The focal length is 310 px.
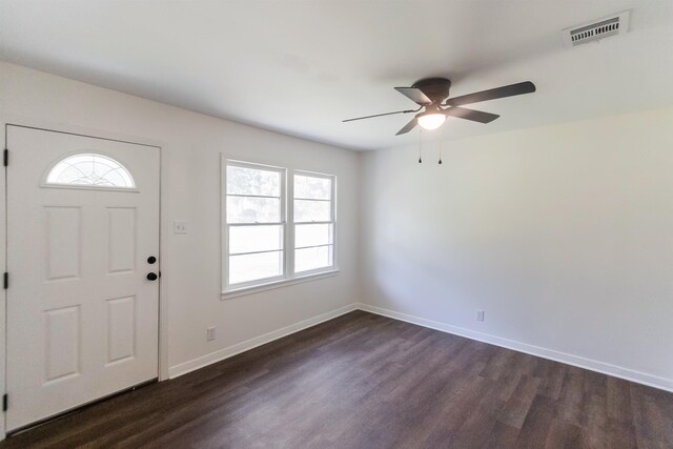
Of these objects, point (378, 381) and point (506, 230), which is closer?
point (378, 381)

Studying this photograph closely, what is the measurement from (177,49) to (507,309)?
159 inches

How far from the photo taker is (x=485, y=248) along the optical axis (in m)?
3.79

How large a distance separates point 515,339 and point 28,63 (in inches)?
198

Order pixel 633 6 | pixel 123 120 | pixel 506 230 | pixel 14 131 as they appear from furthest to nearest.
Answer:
pixel 506 230 > pixel 123 120 > pixel 14 131 > pixel 633 6

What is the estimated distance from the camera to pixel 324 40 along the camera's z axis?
1.76 meters

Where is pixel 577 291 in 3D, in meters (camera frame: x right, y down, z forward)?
(2.52, 0.70, 3.21)

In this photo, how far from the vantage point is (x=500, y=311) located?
145 inches

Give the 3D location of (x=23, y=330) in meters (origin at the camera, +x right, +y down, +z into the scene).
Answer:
(-2.19, 0.74, 2.15)

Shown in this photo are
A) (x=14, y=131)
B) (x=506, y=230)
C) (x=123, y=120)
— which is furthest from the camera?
(x=506, y=230)

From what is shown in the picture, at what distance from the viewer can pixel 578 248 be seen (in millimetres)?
3195

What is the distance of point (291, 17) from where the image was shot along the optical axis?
5.10 ft

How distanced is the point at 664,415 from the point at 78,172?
4929mm

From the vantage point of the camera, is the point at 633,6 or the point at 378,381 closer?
the point at 633,6

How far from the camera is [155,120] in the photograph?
274 cm

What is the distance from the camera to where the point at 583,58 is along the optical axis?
1.91 metres

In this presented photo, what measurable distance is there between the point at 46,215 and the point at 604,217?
483cm

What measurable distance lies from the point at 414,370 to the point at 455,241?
175 centimetres

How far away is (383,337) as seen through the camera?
389cm

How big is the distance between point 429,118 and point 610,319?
2771 millimetres

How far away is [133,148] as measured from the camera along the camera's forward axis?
2.61 m

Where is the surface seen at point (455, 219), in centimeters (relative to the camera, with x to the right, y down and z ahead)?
(156, -7, 401)

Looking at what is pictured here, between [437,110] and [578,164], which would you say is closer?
[437,110]
